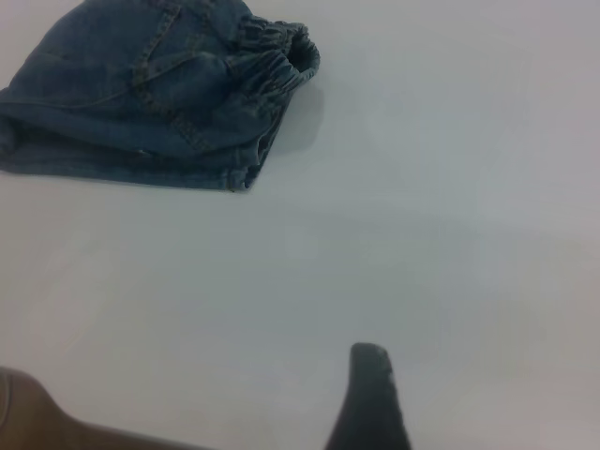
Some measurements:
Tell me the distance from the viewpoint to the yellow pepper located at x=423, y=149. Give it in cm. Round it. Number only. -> yellow pepper not visible
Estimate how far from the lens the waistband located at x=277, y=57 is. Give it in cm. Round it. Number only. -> 42
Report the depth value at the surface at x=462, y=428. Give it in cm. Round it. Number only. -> 37
